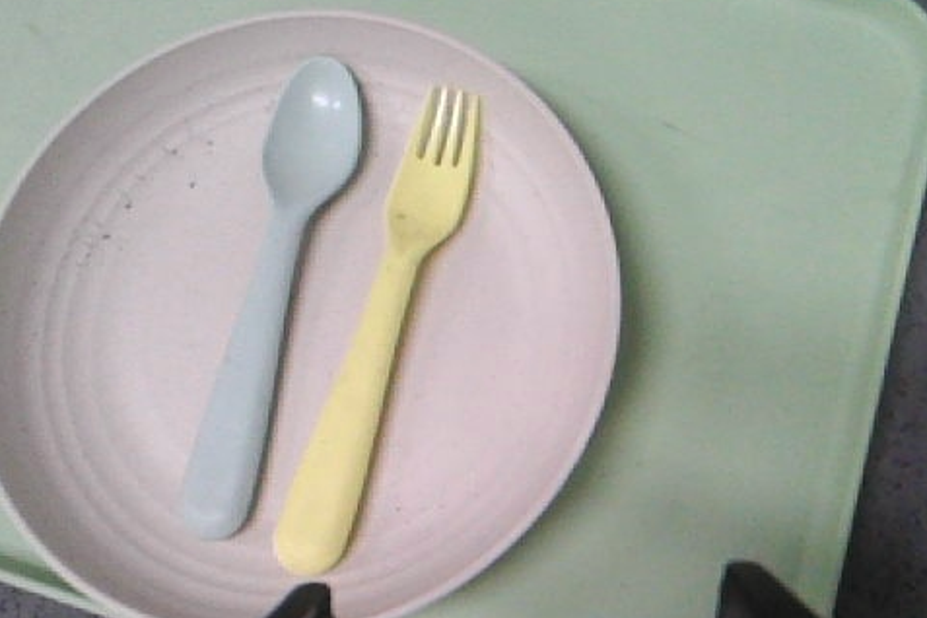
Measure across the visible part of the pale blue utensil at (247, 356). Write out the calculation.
Real size ≈ 15.8 cm
Opposite edges: (194, 531), (338, 63)
Size in pixels = sqrt((338 - 194)^2 + (531 - 63)^2) = 490 px
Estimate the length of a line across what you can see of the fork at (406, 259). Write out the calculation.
Real size ≈ 16.3 cm
Opposite edges: (297, 571), (466, 91)
Size in pixels = sqrt((466 - 297)^2 + (571 - 91)^2) = 509 px
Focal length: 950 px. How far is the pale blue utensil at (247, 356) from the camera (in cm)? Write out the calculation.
Distance = focal length * real size / size in pixels = 950 * 15.8 / 490 = 30.6 cm
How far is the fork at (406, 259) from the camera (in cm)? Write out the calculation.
Distance = focal length * real size / size in pixels = 950 * 16.3 / 509 = 30.4 cm
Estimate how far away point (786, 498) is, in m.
0.288
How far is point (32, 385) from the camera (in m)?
0.295
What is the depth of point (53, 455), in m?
0.291
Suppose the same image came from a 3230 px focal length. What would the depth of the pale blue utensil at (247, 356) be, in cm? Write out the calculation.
Distance = focal length * real size / size in pixels = 3230 * 15.8 / 490 = 104.2 cm
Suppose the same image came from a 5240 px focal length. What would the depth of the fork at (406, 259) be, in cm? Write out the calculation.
Distance = focal length * real size / size in pixels = 5240 * 16.3 / 509 = 167.8 cm
